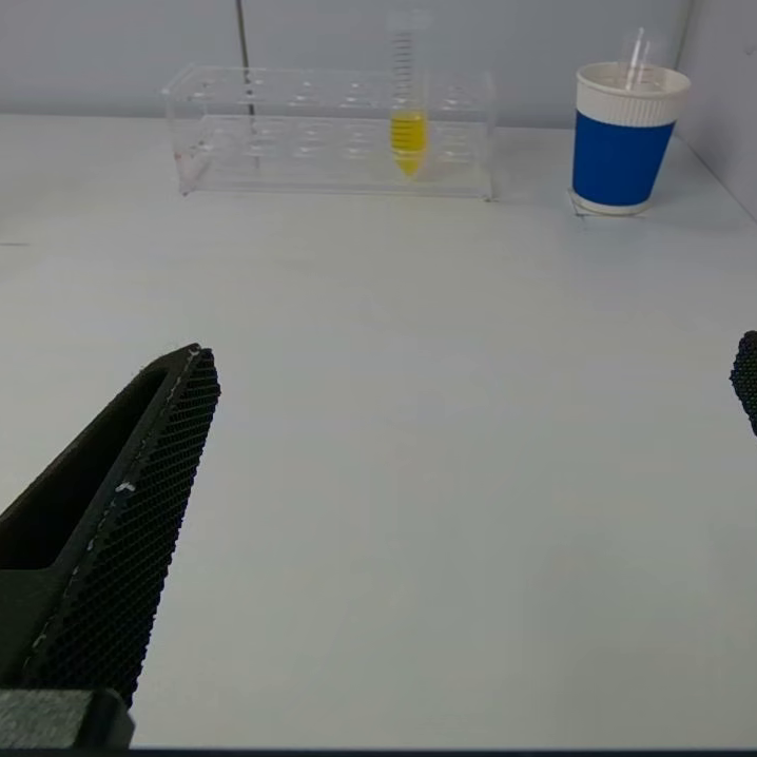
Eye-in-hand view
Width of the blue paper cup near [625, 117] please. About 63mm.
